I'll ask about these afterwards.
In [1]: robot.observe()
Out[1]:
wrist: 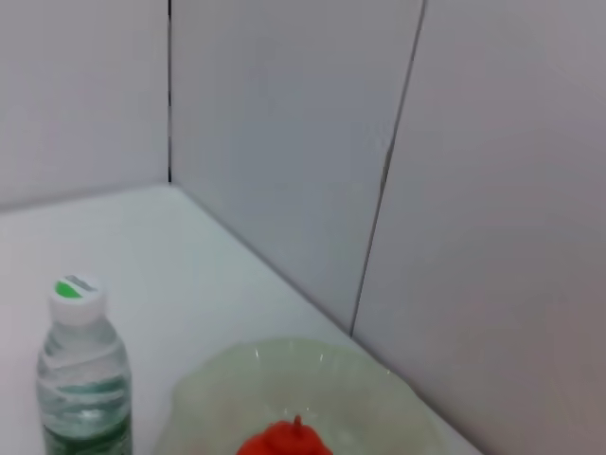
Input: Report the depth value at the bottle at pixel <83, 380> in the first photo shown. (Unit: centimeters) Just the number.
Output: 35.5
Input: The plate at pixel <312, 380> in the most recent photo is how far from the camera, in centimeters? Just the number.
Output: 49.9
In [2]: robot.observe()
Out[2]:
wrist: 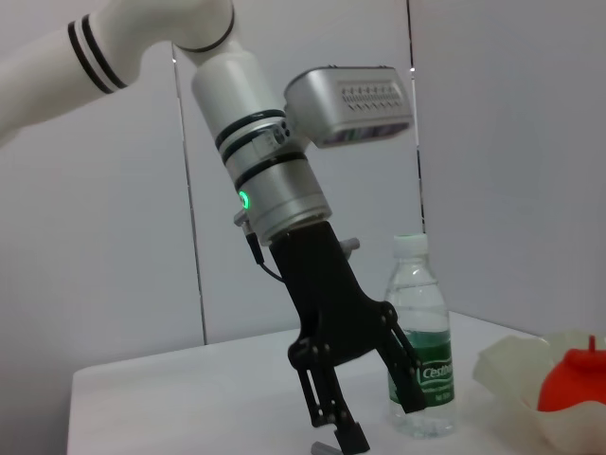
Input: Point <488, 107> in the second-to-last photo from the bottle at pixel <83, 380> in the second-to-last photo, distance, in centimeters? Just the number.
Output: 32.7
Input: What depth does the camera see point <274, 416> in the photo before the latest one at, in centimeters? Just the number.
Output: 49.1
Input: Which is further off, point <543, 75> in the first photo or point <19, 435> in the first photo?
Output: point <19, 435> in the first photo
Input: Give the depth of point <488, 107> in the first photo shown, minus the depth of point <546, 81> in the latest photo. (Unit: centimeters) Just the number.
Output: -31.0
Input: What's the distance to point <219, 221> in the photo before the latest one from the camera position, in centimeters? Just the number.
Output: 76.4
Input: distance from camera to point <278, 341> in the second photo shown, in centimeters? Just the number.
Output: 86.4
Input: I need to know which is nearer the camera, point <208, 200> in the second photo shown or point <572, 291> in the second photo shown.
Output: point <572, 291> in the second photo shown
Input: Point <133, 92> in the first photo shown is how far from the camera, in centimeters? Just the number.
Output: 76.5
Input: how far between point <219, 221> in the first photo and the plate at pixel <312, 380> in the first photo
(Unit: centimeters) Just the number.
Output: 32.4
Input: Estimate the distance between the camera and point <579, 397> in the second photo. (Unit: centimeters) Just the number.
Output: 45.9
